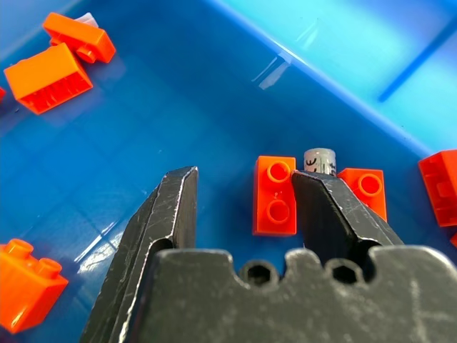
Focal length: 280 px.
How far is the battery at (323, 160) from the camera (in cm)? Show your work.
Physical span ≈ 1.4 cm
Opposite edges: (304, 158), (335, 162)
Apparent span = √((335 − 304)² + (162 − 158)²) = 31 px
Distance = focal length × physical span ÷ apparent span = 280 × 1.4 ÷ 31 = 12.6 cm
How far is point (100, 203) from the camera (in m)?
0.130
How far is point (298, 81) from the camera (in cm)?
14.8
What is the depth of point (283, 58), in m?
0.152
